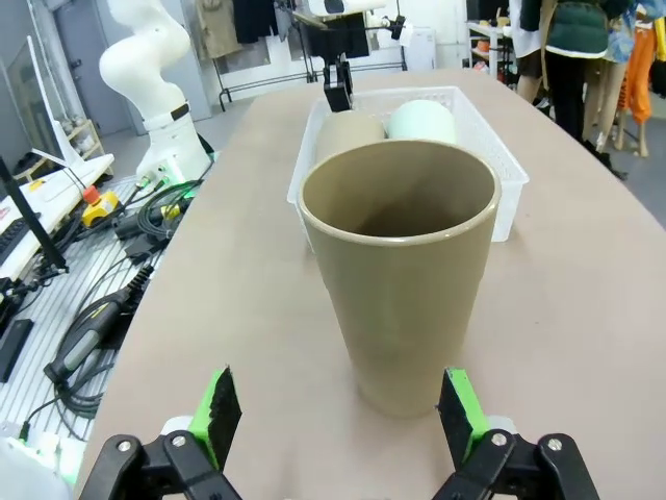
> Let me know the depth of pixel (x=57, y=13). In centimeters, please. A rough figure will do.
275 cm.
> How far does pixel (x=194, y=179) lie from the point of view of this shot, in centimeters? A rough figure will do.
84 cm.
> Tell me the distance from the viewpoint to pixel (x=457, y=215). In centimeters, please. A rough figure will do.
19 cm.
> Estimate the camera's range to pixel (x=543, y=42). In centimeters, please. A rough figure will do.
138 cm.
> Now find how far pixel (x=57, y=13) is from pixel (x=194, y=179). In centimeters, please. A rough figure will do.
434 cm.
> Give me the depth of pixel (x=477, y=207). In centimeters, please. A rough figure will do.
17 cm.
